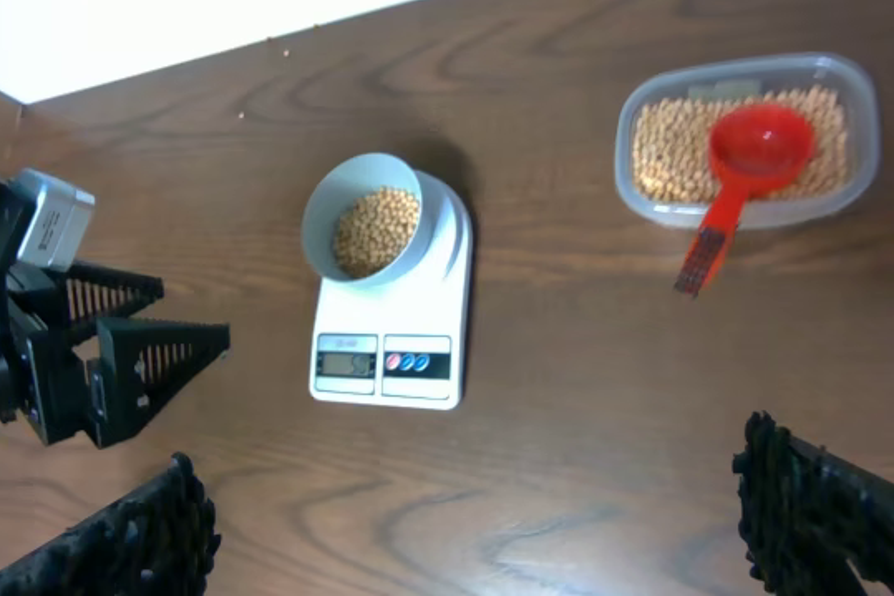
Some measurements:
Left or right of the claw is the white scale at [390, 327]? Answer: For the white scale at [390, 327], it's left.
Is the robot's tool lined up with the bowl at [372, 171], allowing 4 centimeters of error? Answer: no
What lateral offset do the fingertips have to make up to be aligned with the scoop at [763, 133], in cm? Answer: 21.6 centimeters to the right to line up with the scoop at [763, 133].
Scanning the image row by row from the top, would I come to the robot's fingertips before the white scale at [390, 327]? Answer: No.
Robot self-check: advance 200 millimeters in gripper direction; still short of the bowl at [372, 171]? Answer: yes
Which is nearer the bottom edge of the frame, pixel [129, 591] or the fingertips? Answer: Pixel [129, 591] is closer to the bottom edge than the fingertips.
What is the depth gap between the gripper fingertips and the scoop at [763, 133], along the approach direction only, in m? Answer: Approx. 0.319 meters.
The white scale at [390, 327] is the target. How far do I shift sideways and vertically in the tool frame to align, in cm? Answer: In the end effector's frame, pointing the fingers straight at the white scale at [390, 327] calls for a shift of 6.0 centimeters to the left and 16.0 centimeters down.
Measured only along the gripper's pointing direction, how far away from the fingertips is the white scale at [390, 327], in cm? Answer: I'd say 36.1 centimeters.
